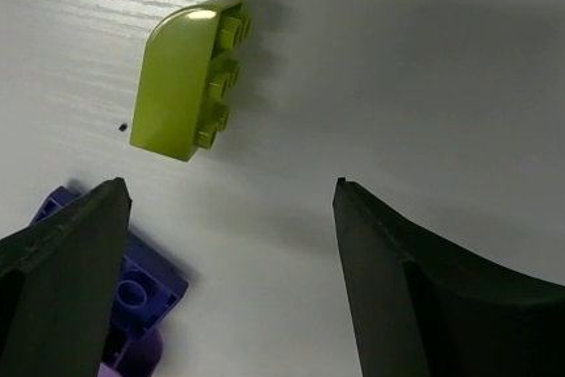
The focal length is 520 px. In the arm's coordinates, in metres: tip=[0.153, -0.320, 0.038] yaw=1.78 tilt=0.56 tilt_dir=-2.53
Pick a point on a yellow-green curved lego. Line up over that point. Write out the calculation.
Yellow-green curved lego: at (189, 79)
Where the gripper would land: (258, 148)
Gap right in the image ~ -0.014 m
Gap up in the image ~ 0.033 m
Image right, in the arm's axes = (cos(yaw), sin(yaw)) = (cos(1.78), sin(1.78)) = (-0.208, 0.978)
Image up, in the arm's axes = (-sin(yaw), cos(yaw)) = (-0.978, -0.208)
Move = gap right * image right + gap up * image up = -0.014 * (-0.208, 0.978) + 0.033 * (-0.978, -0.208) = (-0.029, -0.021) m
Goal = tip + move = (0.153, -0.320) + (-0.029, -0.021) = (0.124, -0.341) m
Distance to move = sqrt((-0.029)**2 + (-0.021)**2) = 0.036 m
Lined up before the move (within 0.02 m)? 0.036 >= 0.02, so no
